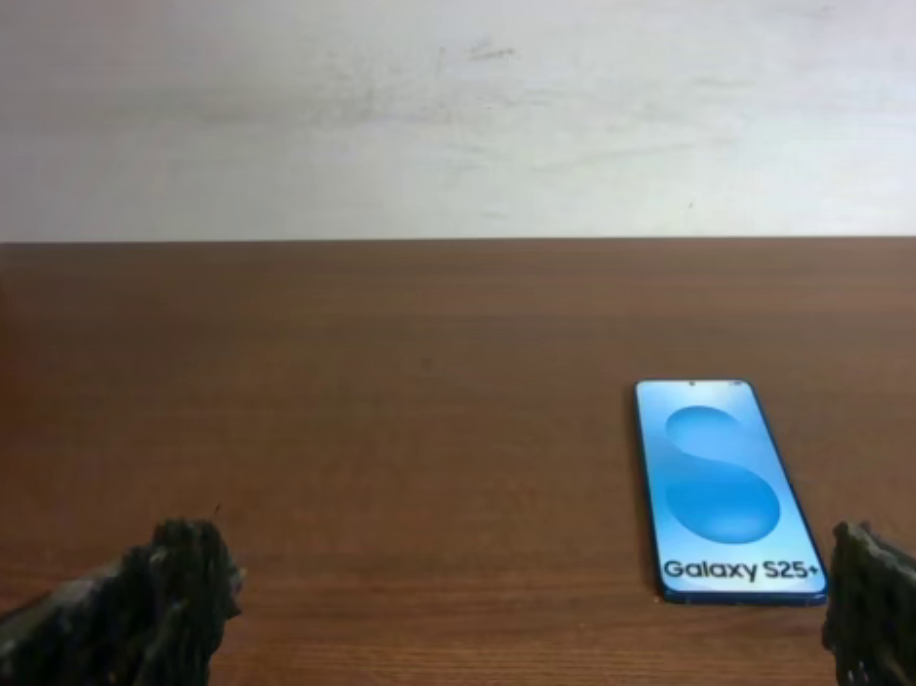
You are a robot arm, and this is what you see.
Any idea how wide the phone is? -> Roughly 7.4 cm.
